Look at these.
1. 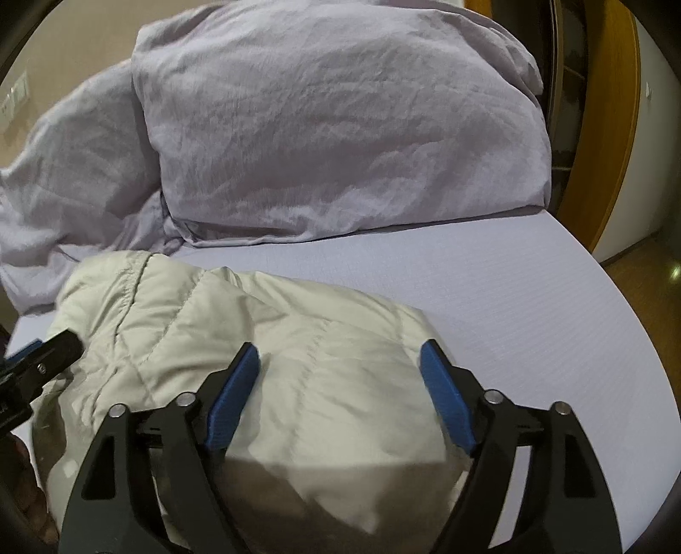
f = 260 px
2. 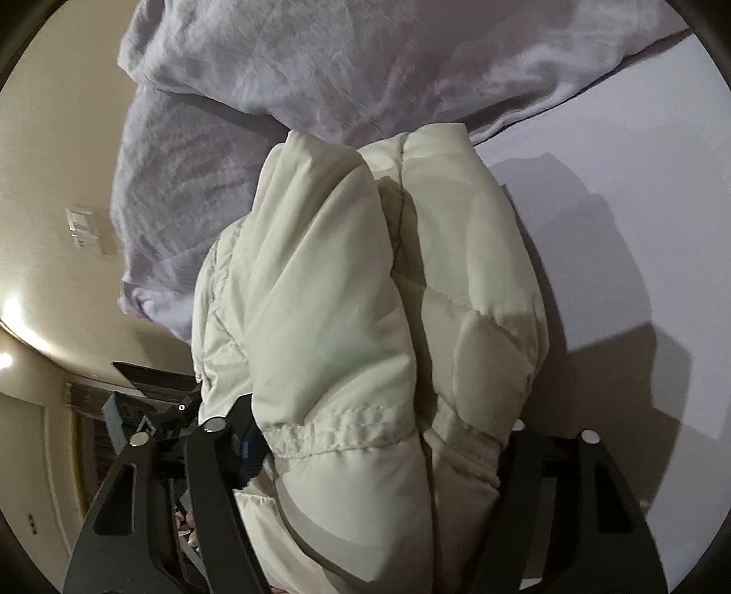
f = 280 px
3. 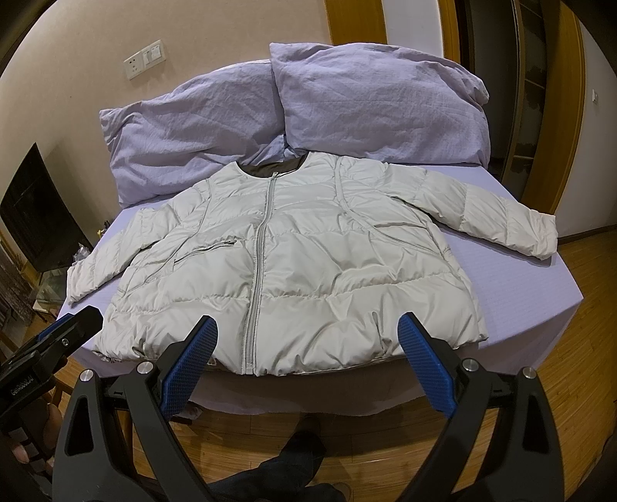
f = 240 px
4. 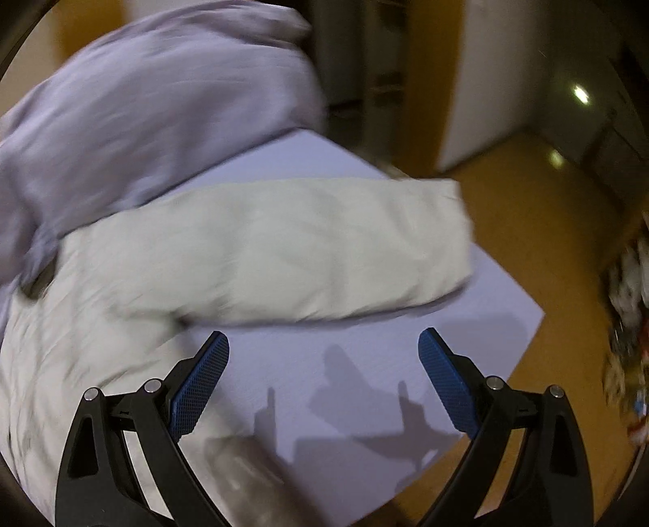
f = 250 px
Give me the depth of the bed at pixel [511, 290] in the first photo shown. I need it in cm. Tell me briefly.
It's roughly 21.7 centimeters from the lens.
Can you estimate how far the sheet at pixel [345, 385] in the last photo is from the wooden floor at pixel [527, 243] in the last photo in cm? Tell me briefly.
158.9 centimeters or so.
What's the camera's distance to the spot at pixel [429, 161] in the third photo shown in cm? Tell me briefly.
It's about 55.2 centimeters away.
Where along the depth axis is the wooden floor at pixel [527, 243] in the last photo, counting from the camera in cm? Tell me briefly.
I'd estimate 116.7 centimeters.
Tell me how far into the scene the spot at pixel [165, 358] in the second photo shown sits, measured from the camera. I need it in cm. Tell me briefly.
The depth is 103.4 centimeters.
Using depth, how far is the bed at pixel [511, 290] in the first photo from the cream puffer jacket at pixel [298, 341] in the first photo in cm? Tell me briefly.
20.9 centimeters or so.
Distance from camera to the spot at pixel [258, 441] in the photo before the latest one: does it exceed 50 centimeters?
yes
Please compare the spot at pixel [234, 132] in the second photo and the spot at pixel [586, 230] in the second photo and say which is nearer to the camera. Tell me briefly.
The spot at pixel [586, 230] in the second photo.
